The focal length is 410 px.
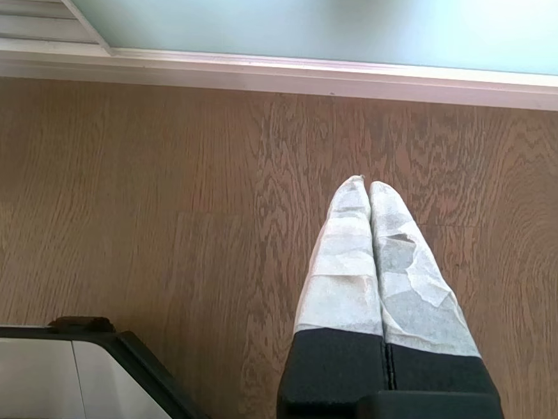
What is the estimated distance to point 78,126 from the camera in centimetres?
78.7

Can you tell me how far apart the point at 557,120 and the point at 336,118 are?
0.42m

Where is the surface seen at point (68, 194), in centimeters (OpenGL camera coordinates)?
(-36.4, 2.5, -76.2)

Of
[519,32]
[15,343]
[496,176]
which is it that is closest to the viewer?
[15,343]

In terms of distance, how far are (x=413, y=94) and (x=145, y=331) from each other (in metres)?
0.62

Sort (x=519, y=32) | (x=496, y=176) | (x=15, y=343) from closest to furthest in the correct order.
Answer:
1. (x=15, y=343)
2. (x=519, y=32)
3. (x=496, y=176)

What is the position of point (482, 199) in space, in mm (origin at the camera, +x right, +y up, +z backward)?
(362, 17, -694)

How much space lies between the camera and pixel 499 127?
71.6 centimetres

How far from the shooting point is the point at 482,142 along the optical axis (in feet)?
2.34

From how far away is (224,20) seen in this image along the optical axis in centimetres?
61.4

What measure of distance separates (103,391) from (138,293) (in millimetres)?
287

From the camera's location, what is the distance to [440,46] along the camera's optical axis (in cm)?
60.5

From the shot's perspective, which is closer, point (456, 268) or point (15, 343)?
point (15, 343)

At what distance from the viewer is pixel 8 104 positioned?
0.81 metres

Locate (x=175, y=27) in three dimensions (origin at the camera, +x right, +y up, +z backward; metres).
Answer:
(-0.154, 0.275, -0.642)

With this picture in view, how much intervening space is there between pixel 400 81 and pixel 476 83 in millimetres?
131

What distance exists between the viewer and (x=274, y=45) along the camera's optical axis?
65.7cm

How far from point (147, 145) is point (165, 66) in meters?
0.14

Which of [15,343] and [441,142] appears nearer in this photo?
[15,343]

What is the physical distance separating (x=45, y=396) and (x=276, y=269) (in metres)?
0.36

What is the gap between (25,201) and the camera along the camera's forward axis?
76.5 cm

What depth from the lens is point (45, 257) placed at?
741 mm
